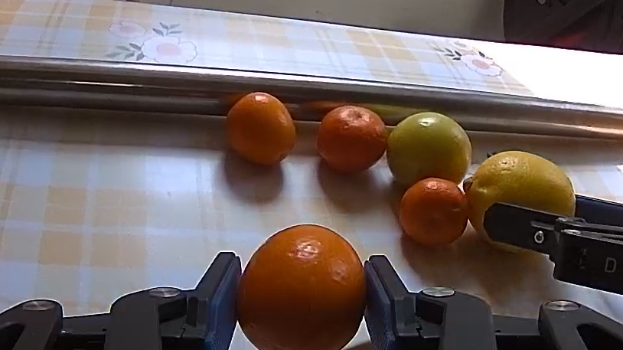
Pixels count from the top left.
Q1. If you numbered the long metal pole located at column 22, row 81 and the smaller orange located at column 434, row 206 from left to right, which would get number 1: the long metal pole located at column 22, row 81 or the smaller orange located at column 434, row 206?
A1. the long metal pole

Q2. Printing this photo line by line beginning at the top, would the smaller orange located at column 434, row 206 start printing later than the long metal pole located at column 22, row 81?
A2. yes

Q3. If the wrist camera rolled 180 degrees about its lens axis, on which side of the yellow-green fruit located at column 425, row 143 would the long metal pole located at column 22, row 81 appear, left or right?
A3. right

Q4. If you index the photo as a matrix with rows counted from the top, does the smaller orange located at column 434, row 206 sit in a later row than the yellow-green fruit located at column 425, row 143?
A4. yes

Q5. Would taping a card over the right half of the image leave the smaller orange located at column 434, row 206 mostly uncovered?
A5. no

